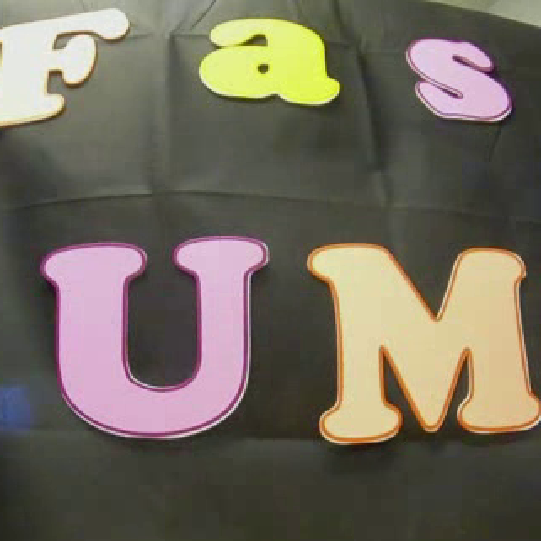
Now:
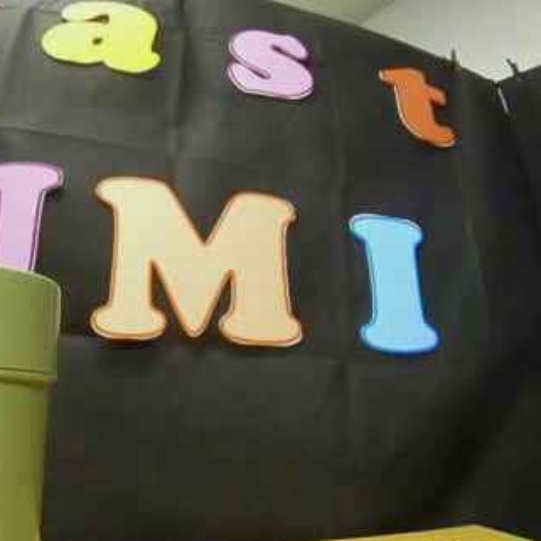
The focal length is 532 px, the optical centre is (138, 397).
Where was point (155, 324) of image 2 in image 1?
[391, 423]
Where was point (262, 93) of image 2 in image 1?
[460, 117]
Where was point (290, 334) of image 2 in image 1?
[530, 416]
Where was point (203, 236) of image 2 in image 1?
[432, 309]
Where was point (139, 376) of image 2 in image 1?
[370, 481]
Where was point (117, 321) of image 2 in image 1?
[348, 423]
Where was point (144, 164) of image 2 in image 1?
[354, 224]
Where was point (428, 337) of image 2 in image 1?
out of view
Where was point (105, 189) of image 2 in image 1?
[317, 262]
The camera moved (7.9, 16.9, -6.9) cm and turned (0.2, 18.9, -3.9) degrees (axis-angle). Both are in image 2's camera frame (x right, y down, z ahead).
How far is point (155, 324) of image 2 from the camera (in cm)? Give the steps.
In image 1: (391, 423)
Lens distortion: too large to triangulate
Depth: about 74.9 cm
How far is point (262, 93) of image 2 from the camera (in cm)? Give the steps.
In image 1: (460, 117)
Lens distortion: too large to triangulate
Depth: about 81.8 cm
